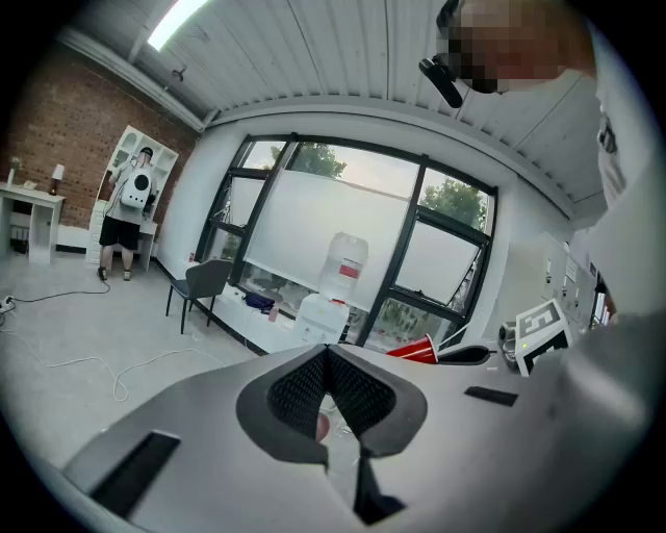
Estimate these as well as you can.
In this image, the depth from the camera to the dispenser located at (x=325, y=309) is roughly 93.2 cm.
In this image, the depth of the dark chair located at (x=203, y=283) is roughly 112.5 cm.
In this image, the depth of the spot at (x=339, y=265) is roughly 95.8 cm.
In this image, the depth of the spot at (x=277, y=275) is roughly 181.0 cm.
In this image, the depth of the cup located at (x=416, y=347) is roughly 21.5 cm.
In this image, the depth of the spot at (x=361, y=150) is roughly 164.7 cm.
